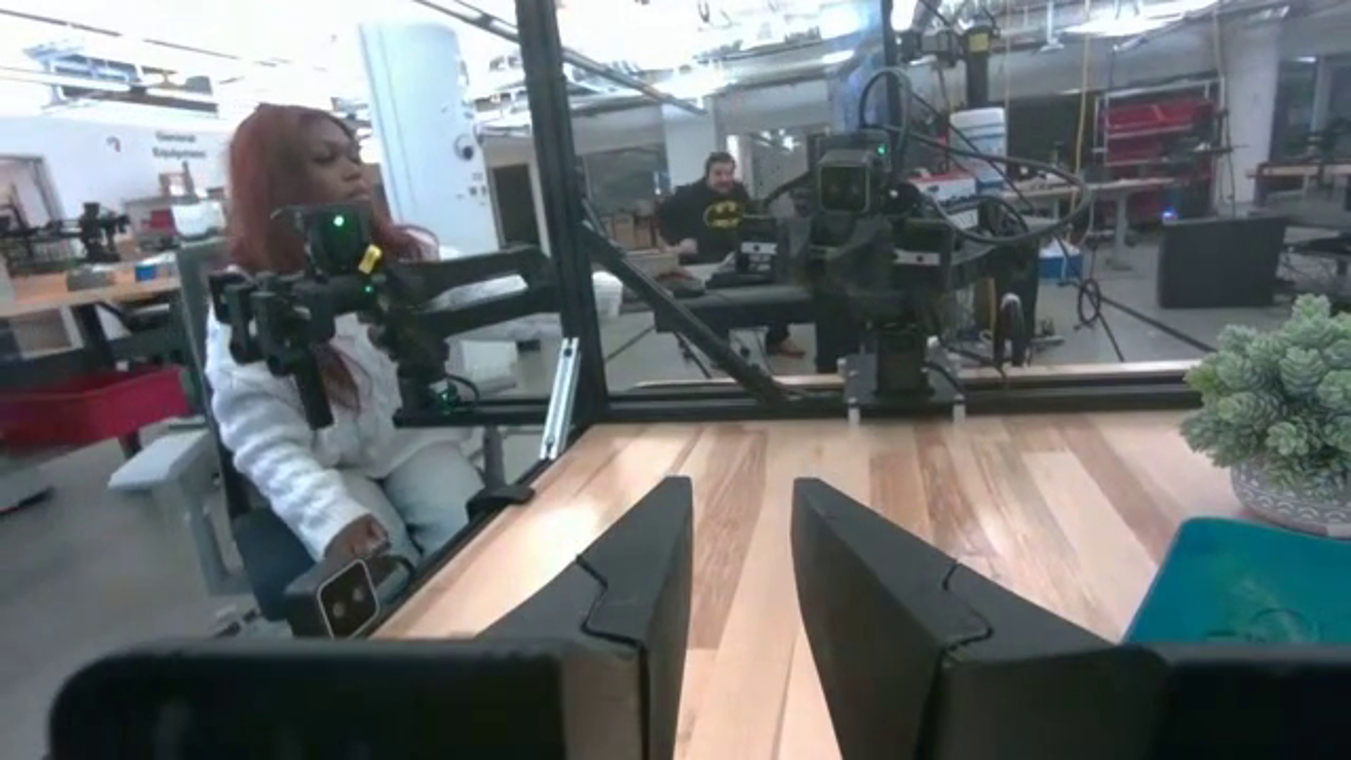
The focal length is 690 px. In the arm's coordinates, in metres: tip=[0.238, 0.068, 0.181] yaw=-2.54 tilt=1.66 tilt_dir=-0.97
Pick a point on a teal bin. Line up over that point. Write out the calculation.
Teal bin: pixel (1250, 587)
Where the gripper would land: below the image
Offset right in the image ≈ 0.263 m
Offset up in the image ≈ 0.197 m
Image right, in the arm's axes = (cos(yaw), sin(yaw)) = (cos(-2.54), sin(-2.54)) = (-0.824, -0.566)
Image up, in the arm's axes = (-sin(yaw), cos(yaw)) = (0.566, -0.824)
Move = offset right · image right + offset up · image up = 0.263 · (-0.824, -0.566) + 0.197 · (0.566, -0.824) = (-0.105, -0.311) m
New position = tip + move = (0.238, 0.068) + (-0.105, -0.311) = (0.133, -0.243) m
Distance to move = √((-0.105)² + (-0.311)²) = 0.328 m
Already lined up (within 0.02 m)? 0.328 ≥ 0.02, so no
